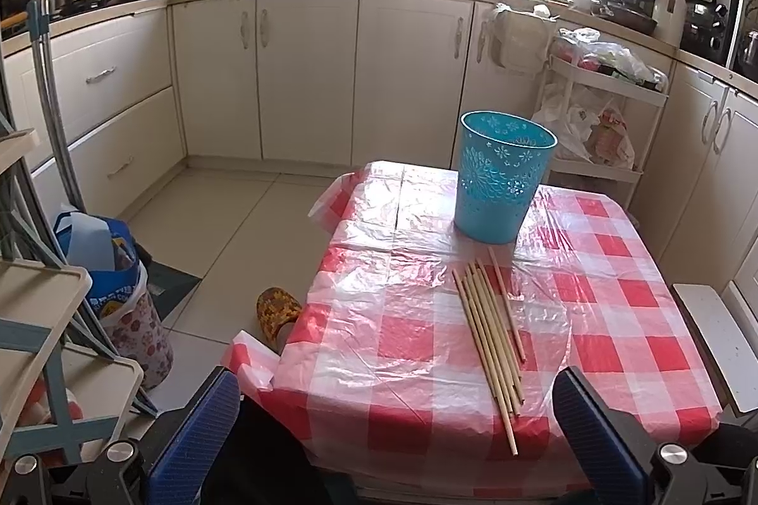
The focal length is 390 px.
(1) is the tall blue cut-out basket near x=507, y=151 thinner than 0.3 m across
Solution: Yes.
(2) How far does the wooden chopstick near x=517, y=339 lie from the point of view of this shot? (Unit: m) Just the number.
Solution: 0.400
